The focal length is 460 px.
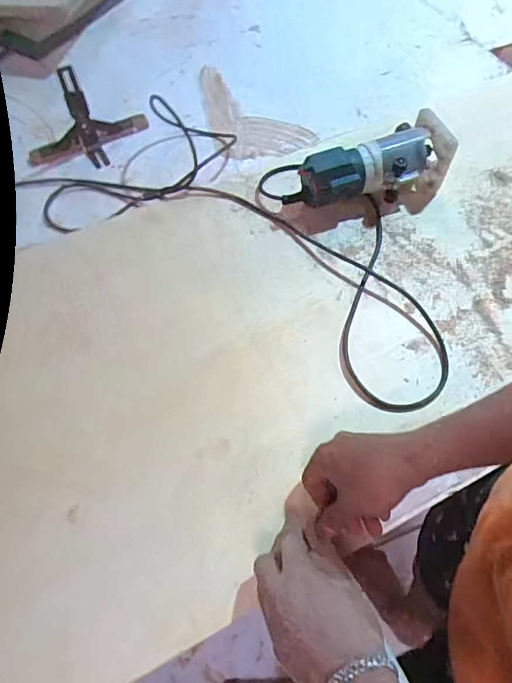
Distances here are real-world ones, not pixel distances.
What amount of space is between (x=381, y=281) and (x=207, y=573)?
0.399 metres

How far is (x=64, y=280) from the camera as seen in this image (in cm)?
62.0

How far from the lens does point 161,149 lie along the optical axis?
2.449 feet

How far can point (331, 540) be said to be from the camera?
1.482 feet

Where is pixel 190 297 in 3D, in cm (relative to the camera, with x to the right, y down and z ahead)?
(-8.6, -5.7, 60.2)

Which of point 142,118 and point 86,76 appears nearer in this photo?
point 142,118

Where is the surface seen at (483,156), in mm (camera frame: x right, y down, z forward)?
(363, -295, 731)

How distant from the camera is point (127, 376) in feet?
1.760

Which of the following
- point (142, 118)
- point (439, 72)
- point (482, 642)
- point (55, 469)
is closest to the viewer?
point (482, 642)

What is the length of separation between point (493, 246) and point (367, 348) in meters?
0.247

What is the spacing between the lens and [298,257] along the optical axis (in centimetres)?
62.5

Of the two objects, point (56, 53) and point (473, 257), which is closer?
point (473, 257)

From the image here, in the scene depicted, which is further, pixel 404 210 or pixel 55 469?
pixel 404 210

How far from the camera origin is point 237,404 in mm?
532

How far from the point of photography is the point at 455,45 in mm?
885

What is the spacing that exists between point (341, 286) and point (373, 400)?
15.7cm

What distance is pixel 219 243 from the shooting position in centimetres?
63.9

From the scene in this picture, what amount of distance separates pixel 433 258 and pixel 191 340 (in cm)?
34.6

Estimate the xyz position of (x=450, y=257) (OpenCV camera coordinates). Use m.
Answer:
(0.266, -0.115, 0.626)

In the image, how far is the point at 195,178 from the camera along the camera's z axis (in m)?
0.681

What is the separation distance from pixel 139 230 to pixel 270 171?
0.221 metres

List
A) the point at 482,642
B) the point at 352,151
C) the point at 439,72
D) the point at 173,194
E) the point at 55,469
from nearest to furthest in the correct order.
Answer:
the point at 482,642, the point at 55,469, the point at 352,151, the point at 173,194, the point at 439,72

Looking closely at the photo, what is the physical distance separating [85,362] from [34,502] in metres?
0.158
